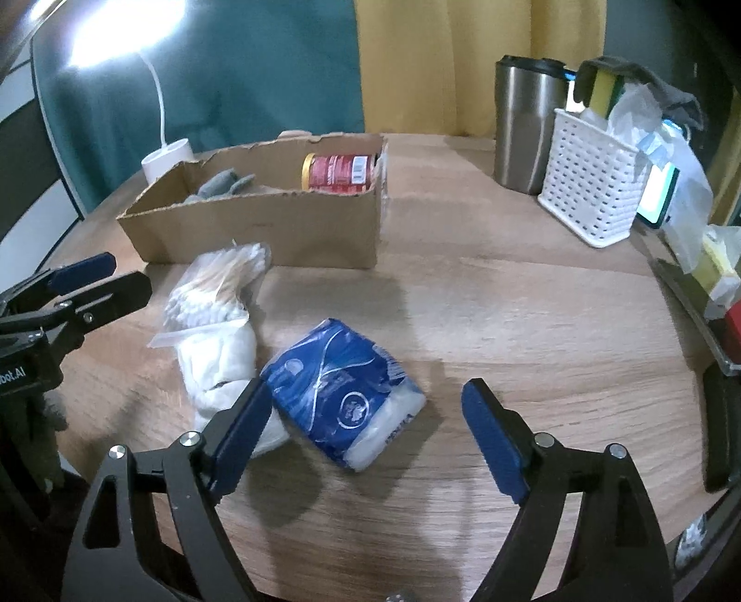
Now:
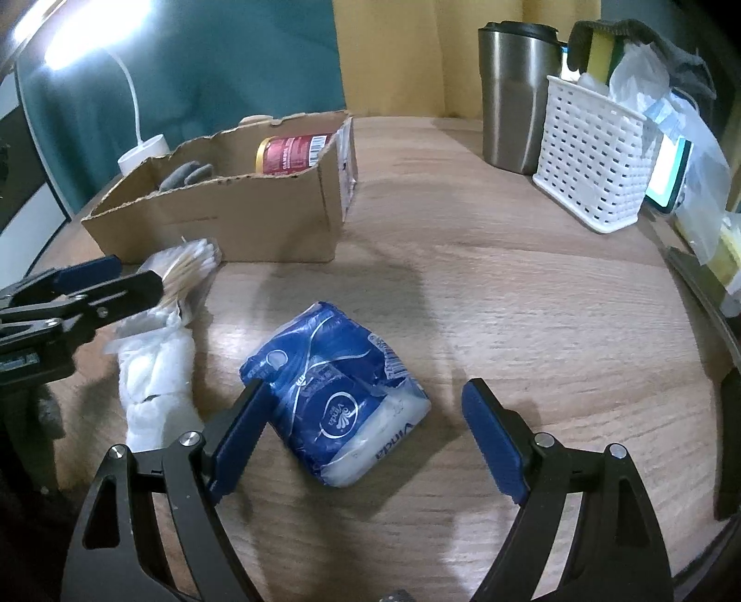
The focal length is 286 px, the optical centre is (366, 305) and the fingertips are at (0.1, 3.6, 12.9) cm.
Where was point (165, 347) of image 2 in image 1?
[230, 339]
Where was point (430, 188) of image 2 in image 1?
[449, 206]
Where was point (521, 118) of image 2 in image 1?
[529, 145]
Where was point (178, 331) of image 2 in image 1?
[244, 324]
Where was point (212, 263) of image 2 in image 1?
[263, 265]
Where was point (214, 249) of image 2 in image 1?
[265, 253]
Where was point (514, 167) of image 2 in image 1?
[521, 188]
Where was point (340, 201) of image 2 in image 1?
[380, 216]
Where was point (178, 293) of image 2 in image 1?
[235, 291]
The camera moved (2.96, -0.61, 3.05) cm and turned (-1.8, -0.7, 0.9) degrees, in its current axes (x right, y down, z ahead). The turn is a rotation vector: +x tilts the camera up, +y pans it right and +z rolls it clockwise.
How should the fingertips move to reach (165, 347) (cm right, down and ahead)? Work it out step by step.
In image 1: (230, 339)
Lens distortion: too large to triangulate
Depth by eye ~ 11.8 cm
Right of the camera ~ -10.2 cm
Down from the camera ~ 2.1 cm
Offset = (right, down, depth) - fingertips = (-10.2, 2.1, 11.8) - (0.1, 3.6, 12.9) = (-10.3, -1.5, -1.1) cm
Between the fingers? no
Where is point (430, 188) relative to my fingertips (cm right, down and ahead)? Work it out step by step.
In image 1: (449, 206)
Lens distortion: too large to triangulate
Depth by eye ~ 23.2 cm
Right of the camera ~ 5.6 cm
Down from the camera ~ -10.2 cm
Offset = (right, down, depth) - fingertips = (5.6, -10.2, 23.2) - (0.1, 3.6, 12.9) = (5.5, -13.8, 10.3) cm
Between the fingers? no
